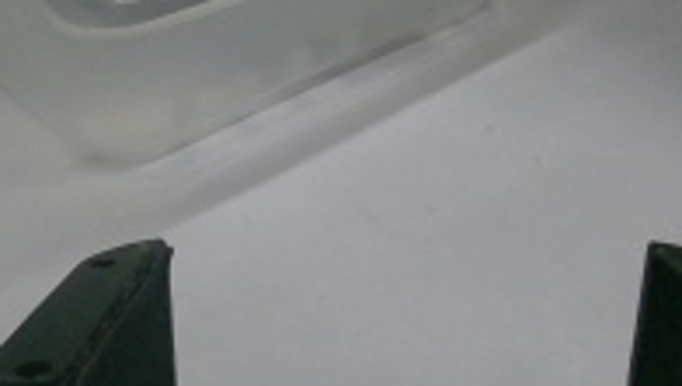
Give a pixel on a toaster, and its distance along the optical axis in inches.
I can't find the toaster in this picture.
Check: the translucent plastic tub located at (220, 19) nearer than 13 inches to camera?
Yep.
Please report the distance between the lens and the white worktop located at (429, 182).
10.0 inches.
